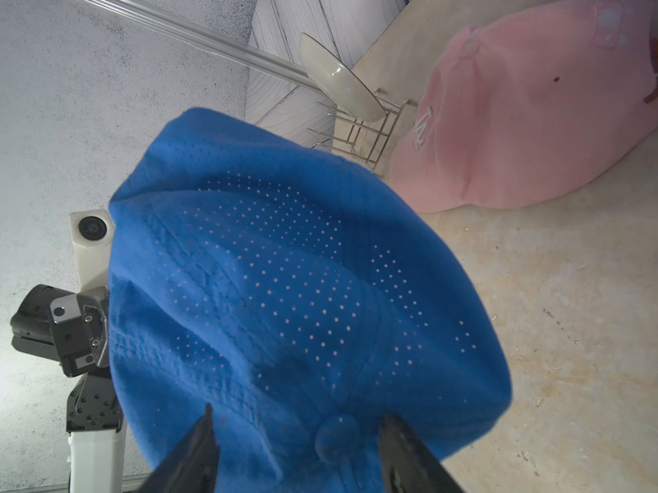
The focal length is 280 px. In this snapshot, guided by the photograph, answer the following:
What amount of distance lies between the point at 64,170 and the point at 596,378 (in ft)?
2.77

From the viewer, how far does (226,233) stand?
0.334 ft

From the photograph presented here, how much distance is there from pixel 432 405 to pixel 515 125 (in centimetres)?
23.2

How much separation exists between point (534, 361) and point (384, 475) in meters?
0.25

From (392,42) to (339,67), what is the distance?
23.0cm

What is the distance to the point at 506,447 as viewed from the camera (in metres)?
0.28

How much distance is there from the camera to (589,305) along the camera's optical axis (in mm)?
245

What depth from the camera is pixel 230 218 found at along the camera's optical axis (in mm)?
111

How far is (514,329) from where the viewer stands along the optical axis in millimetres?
292

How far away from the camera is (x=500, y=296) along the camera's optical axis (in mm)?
308

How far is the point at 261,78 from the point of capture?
0.69 metres

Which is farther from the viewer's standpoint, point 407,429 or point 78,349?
point 78,349

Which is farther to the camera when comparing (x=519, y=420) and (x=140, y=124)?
(x=140, y=124)

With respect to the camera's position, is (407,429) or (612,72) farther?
(612,72)

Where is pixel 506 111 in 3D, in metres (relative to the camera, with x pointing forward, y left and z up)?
(0.244, -0.139, 0.100)

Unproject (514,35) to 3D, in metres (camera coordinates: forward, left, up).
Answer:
(0.227, -0.133, 0.143)

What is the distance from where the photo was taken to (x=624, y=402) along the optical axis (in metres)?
0.22

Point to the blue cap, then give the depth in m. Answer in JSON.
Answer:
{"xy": [295, 299], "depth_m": 0.094}
